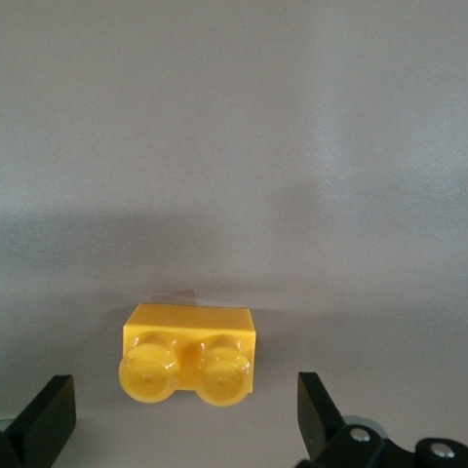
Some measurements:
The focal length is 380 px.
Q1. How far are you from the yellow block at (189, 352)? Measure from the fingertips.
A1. 0.7 inches

